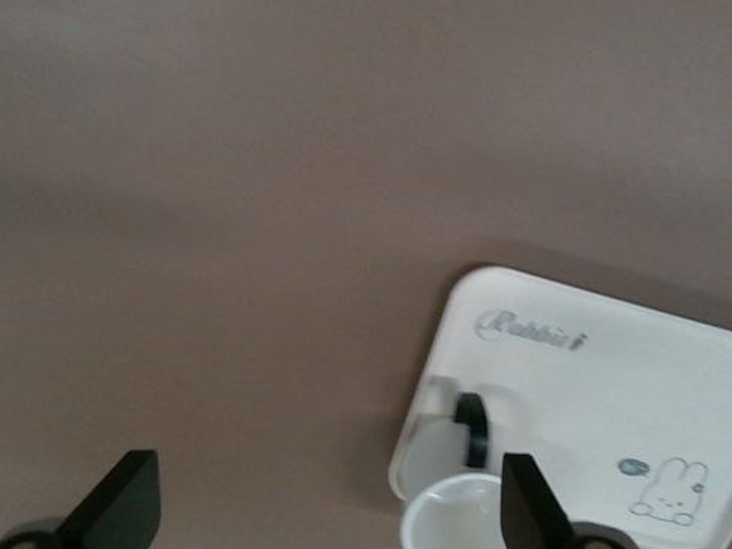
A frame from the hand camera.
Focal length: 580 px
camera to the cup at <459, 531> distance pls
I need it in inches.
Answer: It's roughly 18.0 in from the lens.
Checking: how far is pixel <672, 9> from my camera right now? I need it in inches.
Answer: Somewhere near 15.3 in.
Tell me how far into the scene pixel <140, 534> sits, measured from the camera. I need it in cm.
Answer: It's about 14.1 cm away.
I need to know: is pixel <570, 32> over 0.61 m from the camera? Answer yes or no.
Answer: no
